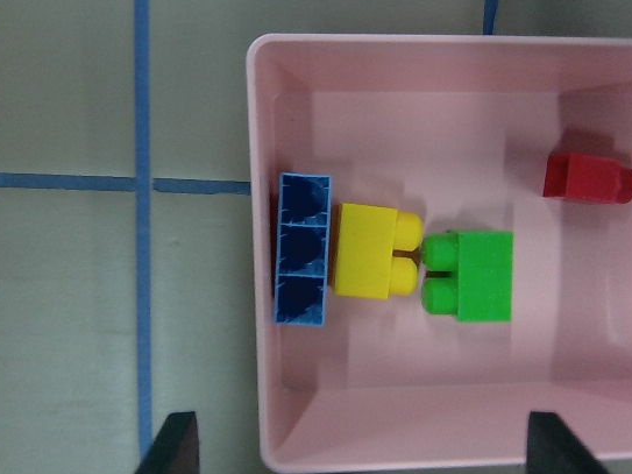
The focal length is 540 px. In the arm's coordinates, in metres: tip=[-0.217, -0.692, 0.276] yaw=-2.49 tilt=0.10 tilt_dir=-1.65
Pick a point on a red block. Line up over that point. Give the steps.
Red block: at (581, 177)
Where the gripper would land: (324, 299)
Error right in the image: about 0.190 m
Error up in the image: about 0.081 m
Image right, in the arm's axes = (cos(yaw), sin(yaw)) = (cos(-2.49), sin(-2.49)) = (-0.795, -0.606)
Image up, in the arm's axes = (-sin(yaw), cos(yaw)) = (0.606, -0.795)
Move = error right * image right + error up * image up = 0.190 * (-0.795, -0.606) + 0.081 * (0.606, -0.795) = (-0.102, -0.180) m
Goal = tip + move = (-0.217, -0.692) + (-0.102, -0.180) = (-0.319, -0.872) m
Distance to move = sqrt((-0.102)^2 + (-0.180)^2) = 0.207 m
Lined up before moving (within 0.02 m)? 0.207 >= 0.02, so no
